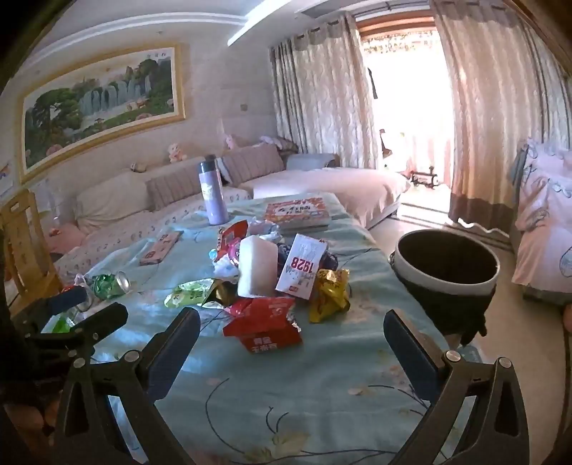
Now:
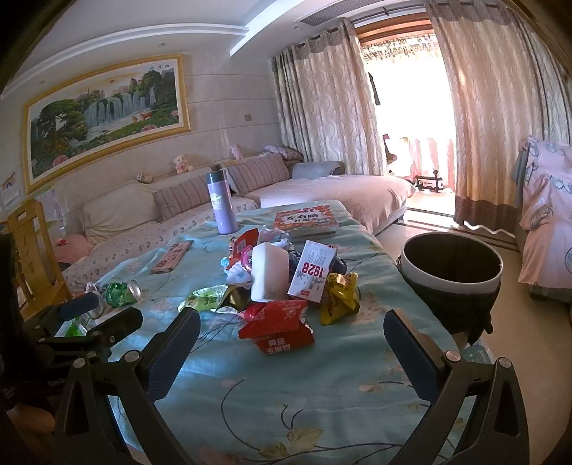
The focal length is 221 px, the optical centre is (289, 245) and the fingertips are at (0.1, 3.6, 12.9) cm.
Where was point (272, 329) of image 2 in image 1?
[258, 327]
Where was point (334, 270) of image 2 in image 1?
[324, 265]
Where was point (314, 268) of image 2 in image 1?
[304, 263]
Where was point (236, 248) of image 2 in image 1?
[225, 240]
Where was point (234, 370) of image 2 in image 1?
[219, 368]
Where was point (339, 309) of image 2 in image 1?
[328, 307]
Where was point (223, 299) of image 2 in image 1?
[209, 293]
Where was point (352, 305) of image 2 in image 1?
[342, 303]
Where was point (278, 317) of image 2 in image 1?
[264, 314]
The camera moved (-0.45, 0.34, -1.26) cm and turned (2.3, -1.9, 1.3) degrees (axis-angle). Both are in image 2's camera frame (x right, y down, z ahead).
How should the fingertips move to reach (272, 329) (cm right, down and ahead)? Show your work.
Match in image 1: (258, 327)
Lens distortion: small
Corrected for the turn = (258, 327) rotated by (-2.3, 1.9, -1.3) degrees = (267, 338)
Shift in y = 338 - 329 = 9 px, too small to triangulate
Depth by eye: about 21.6 cm
Right of the camera: about -1.8 cm
Down from the camera: about 8.7 cm
Offset = (right, down, depth) - fingertips = (-1.8, 8.7, 21.6) - (0.1, 3.6, 12.9) = (-1.9, 5.1, 8.7) cm
Between the fingers? no
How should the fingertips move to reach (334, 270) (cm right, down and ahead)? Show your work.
Match in image 1: (324, 265)
Lens distortion: small
Corrected for the turn = (324, 265) rotated by (-2.3, 1.9, -1.3) degrees = (332, 273)
Shift in y = 273 - 270 = 3 px, too small to triangulate
Depth by eye: about 32.3 cm
Right of the camera = (x - centre x) * depth / focal length = (334 - 289) * 32.3 / 221 = 6.6 cm
Down from the camera = (y - centre y) * depth / focal length = (270 - 245) * 32.3 / 221 = 3.7 cm
Offset = (right, down, depth) - fingertips = (6.6, 3.7, 32.3) - (0.1, 3.6, 12.9) = (6.5, 0.1, 19.4) cm
Between the fingers? no
